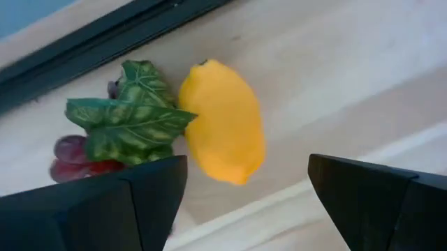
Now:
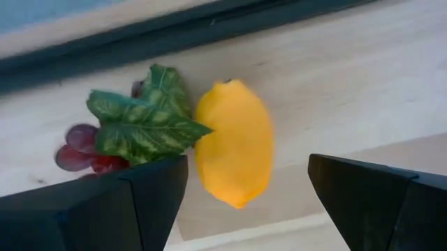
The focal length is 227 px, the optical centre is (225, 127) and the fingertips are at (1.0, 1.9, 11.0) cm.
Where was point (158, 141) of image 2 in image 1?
[147, 137]
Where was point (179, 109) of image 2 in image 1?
[161, 101]
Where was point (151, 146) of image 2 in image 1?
[141, 143]
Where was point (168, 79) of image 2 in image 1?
[144, 73]
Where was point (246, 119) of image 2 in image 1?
[230, 96]
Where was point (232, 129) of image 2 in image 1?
[216, 109]
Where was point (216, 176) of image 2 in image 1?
[212, 159]
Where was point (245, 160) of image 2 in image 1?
[236, 137]
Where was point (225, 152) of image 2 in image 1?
[216, 134]
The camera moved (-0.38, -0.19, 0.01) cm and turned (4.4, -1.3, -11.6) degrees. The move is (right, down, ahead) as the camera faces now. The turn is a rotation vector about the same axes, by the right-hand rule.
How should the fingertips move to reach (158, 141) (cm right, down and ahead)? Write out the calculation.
Match in image 1: (147, 137)
Lens distortion: small
With the camera's turn undone = (147, 137) rotated by (-4.4, 1.3, 11.6) degrees = (150, 139)
Shift in x = 150 - 158 = -8 px, too small to triangulate
Depth: about 10.7 cm
Right of the camera = (x - centre x) * depth / focal length = (158 - 225) * 10.7 / 227 = -3.2 cm
Down from the camera = (y - centre y) * depth / focal length = (141 - 127) * 10.7 / 227 = 0.7 cm
Offset = (right, down, depth) - fingertips = (-3.2, 0.7, 10.7) - (1.0, 1.9, 11.0) = (-4.2, -1.2, -0.3) cm
Would the fingertips close on that exact spot? maybe
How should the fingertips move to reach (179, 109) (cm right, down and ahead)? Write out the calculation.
Match in image 1: (161, 101)
Lens distortion: small
With the camera's turn undone = (161, 101) rotated by (-4.4, 1.3, 11.6) degrees = (172, 107)
Shift in x = 172 - 179 = -7 px, too small to triangulate
Depth: about 12.4 cm
Right of the camera = (x - centre x) * depth / focal length = (179 - 225) * 12.4 / 227 = -2.5 cm
Down from the camera = (y - centre y) * depth / focal length = (109 - 127) * 12.4 / 227 = -1.0 cm
Offset = (right, down, depth) - fingertips = (-2.5, -1.0, 12.4) - (1.0, 1.9, 11.0) = (-3.5, -2.9, 1.4) cm
Would the fingertips close on that exact spot? no
